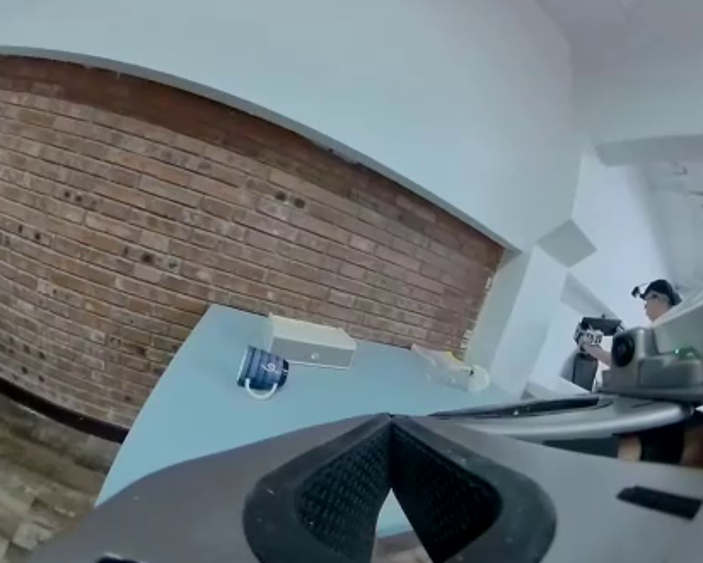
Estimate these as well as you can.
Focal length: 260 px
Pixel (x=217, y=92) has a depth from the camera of 0.674 m.
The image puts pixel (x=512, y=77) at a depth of 0.926 m.
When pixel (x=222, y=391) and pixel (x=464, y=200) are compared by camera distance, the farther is pixel (x=464, y=200).
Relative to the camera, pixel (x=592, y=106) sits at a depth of 0.939 m.
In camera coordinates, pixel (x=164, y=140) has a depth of 0.734 m.
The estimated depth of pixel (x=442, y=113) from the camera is 0.866 m.
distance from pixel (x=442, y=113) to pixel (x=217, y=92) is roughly 0.797 m
